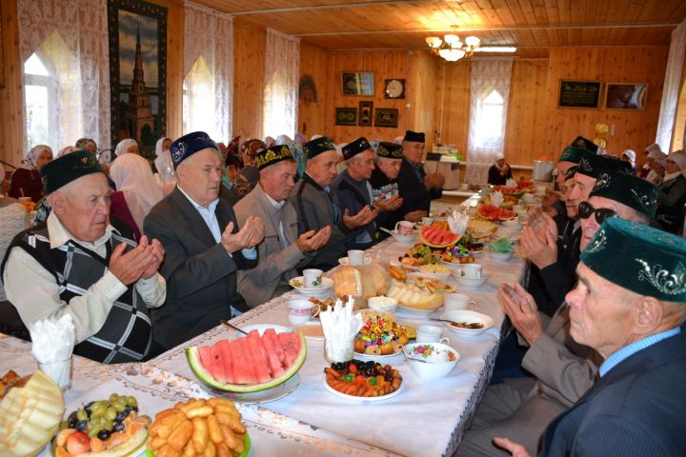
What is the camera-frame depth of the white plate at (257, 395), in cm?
154.9
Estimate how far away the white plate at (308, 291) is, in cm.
266.4
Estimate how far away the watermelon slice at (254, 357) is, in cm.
160.8
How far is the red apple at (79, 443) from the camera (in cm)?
120.7
